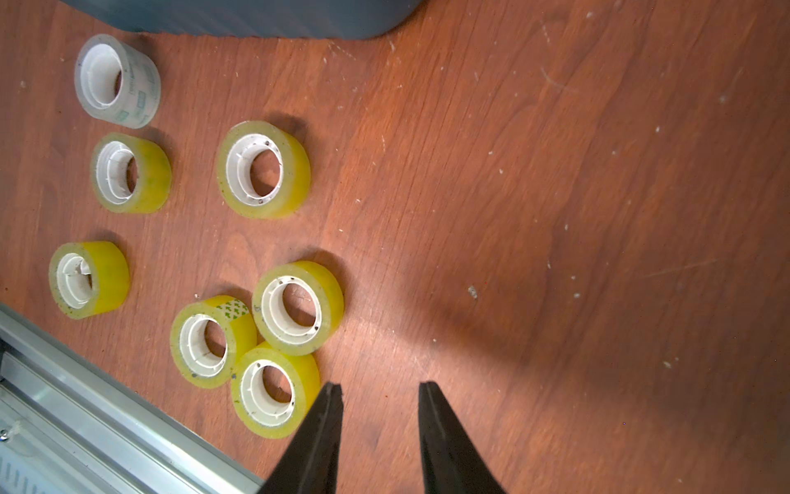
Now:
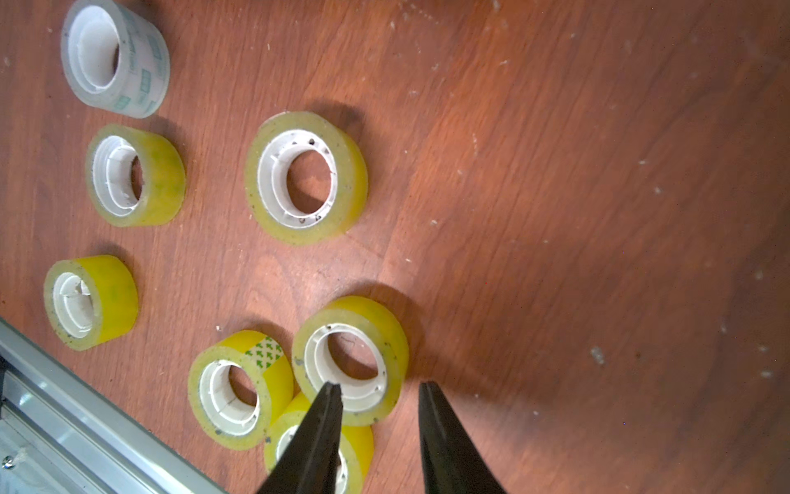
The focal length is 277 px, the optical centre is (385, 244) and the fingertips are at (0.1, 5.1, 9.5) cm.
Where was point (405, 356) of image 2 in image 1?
[340, 303]
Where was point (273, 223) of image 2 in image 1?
[237, 203]
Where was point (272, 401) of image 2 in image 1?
[237, 344]
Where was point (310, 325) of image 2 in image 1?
[266, 281]
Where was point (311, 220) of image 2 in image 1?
[266, 200]
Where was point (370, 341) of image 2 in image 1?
[312, 292]
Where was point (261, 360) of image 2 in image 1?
[229, 313]
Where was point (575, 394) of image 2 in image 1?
[460, 323]
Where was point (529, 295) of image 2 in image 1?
[425, 251]
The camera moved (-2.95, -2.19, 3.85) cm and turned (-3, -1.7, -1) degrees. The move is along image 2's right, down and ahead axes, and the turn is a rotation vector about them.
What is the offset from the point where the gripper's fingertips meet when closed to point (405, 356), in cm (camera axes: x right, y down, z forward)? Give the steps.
Match in image 1: (340, 303)
Lens distortion: small
Corrected for the turn = (340, 303) rotated by (3, 1.7, 1) degrees = (348, 287)
Shift in y = 287 - 356 = -69 px
Pixels from centre = 287 - 244 = 43 px
Depth = (focal length × move down - pixels from centre × move ahead) / shift = (277 × (-2.19) - 43 × 3.85) / (-69) = (-606.63 - 165.55) / (-69) = -772.18 / (-69) = 11.2 cm
Right of the camera ≈ 0.8 cm
Down from the camera ≈ 4.2 cm
From the fingertips = (right, down, depth) - fingertips = (0.8, 4.2, 11.2) - (0.1, 5.1, 9.5) = (0.7, -0.9, 1.7) cm
Between the fingers? no
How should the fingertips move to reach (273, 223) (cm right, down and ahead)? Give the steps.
Match in image 1: (237, 203)
Lens distortion: small
Corrected for the turn = (237, 203) rotated by (3, 1.7, 1) degrees = (247, 186)
Shift in y = 186 - 223 = -37 px
Pixels from centre = 186 - 244 = -58 px
Depth = (focal length × move down - pixels from centre × move ahead) / shift = (277 × (-2.19) - (-58) × 3.85) / (-37) = (-606.63 - (-223.3)) / (-37) = -383.33 / (-37) = 10.4 cm
Right of the camera = (x - centre x) × depth / focal length = (273 - 385) × 10.4 / 277 = -4.2 cm
Down from the camera = (y - centre y) × depth / focal length = (223 - 244) × 10.4 / 277 = -0.8 cm
From the fingertips = (right, down, depth) - fingertips = (-4.2, -0.8, 10.4) - (0.1, 5.1, 9.5) = (-4.3, -5.9, 0.9) cm
Between the fingers? no
